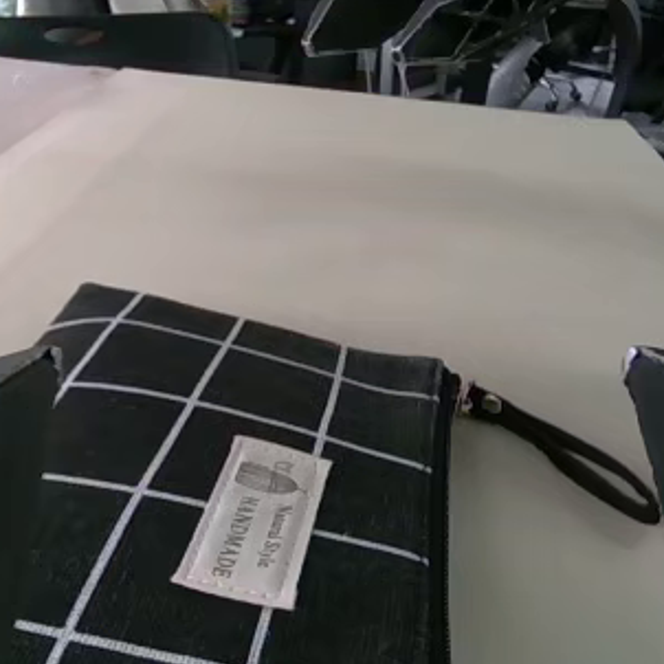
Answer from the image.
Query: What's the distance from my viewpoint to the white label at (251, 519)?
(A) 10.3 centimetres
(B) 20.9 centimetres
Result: (B) 20.9 centimetres
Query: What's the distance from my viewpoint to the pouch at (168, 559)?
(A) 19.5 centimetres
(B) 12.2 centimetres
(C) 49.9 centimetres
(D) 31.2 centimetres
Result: (A) 19.5 centimetres
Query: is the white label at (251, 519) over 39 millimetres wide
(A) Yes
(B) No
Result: (B) No
